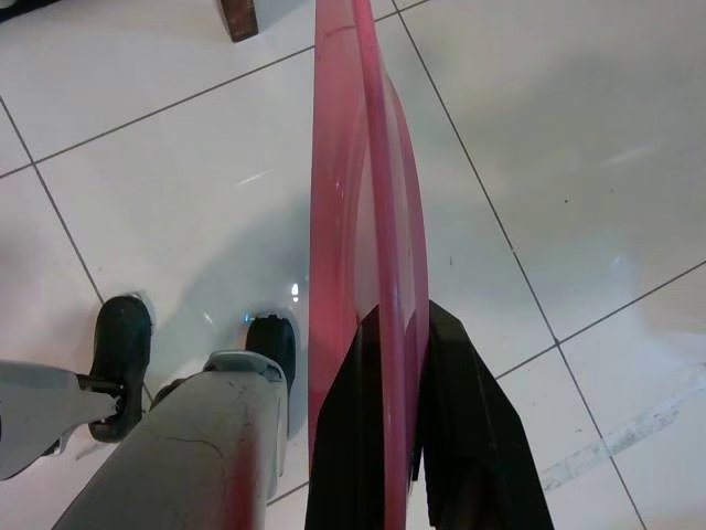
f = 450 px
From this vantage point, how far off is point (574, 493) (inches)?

26.6 inches

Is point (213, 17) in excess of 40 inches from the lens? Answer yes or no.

no

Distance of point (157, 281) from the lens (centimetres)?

62.1 centimetres

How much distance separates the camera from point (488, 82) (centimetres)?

67.6 centimetres

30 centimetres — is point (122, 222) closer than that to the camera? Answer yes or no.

no

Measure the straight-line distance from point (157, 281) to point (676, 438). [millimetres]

833 millimetres

